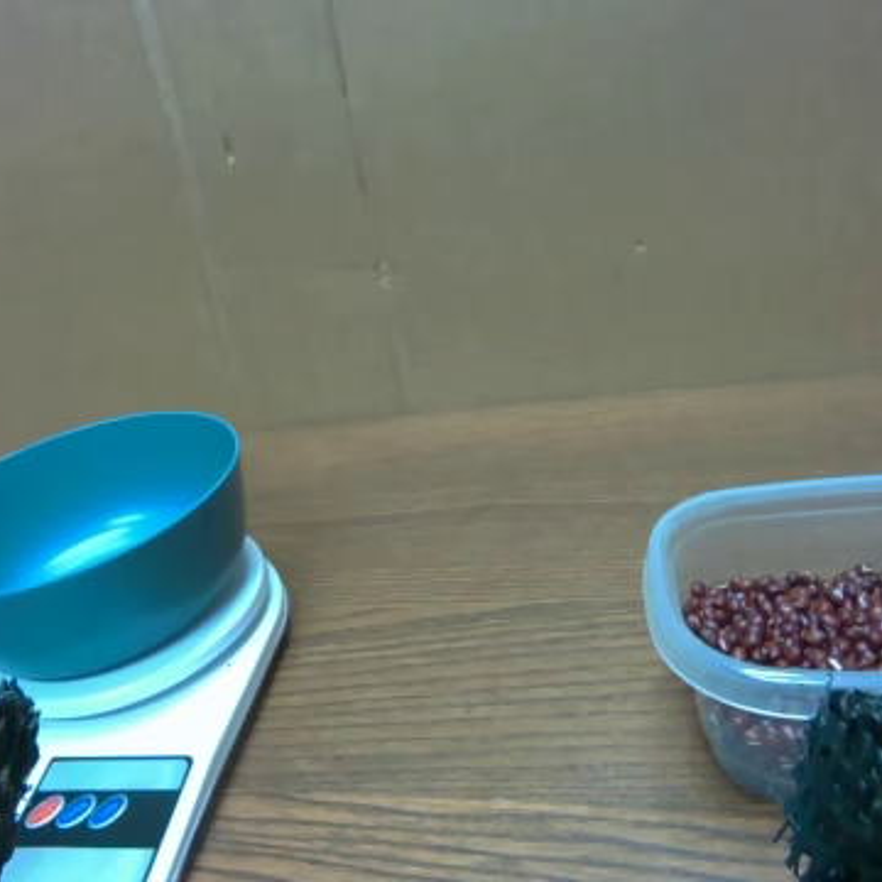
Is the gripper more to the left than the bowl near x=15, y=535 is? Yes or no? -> No.
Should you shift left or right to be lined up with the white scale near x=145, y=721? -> left
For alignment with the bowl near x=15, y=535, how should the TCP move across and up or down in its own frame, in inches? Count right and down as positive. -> [-8.9, 6.2]
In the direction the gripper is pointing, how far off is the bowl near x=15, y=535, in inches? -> 11.7
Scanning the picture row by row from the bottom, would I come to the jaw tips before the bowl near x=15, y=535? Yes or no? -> Yes.
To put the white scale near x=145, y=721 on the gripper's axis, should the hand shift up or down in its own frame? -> down
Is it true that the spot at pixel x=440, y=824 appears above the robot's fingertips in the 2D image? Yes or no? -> No.
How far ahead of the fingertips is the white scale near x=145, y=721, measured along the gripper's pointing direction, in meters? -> 0.189
